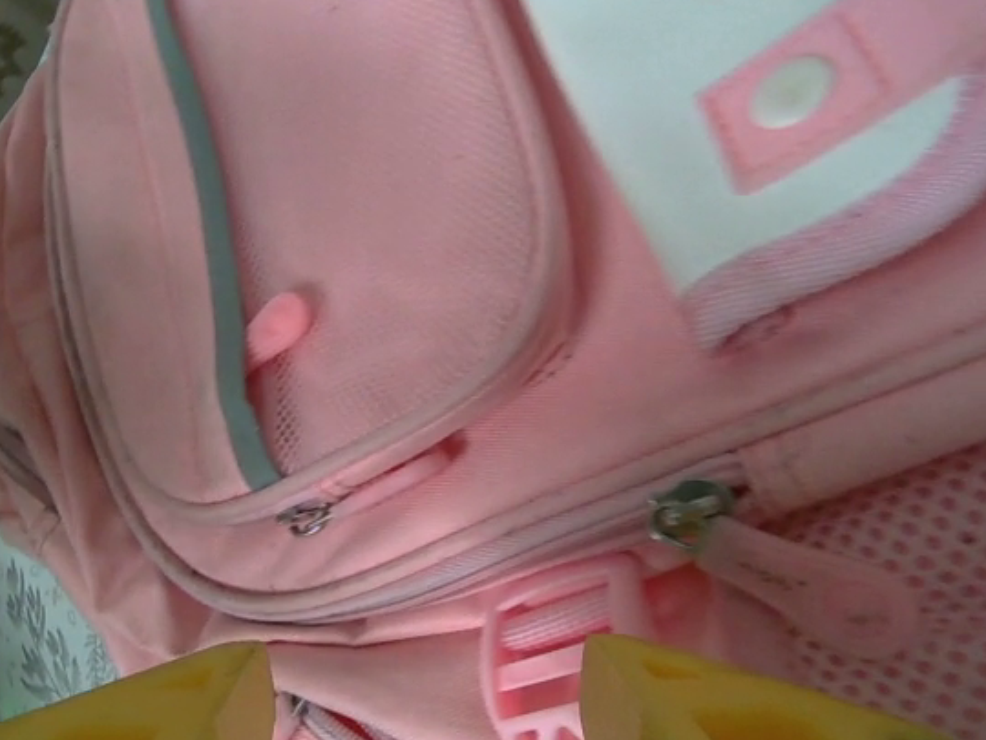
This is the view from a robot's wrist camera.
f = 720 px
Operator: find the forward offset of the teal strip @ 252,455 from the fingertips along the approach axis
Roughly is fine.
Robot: 0.08 meters
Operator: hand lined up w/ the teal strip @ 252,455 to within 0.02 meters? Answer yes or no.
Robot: No
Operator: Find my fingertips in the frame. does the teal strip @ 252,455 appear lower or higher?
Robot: Higher
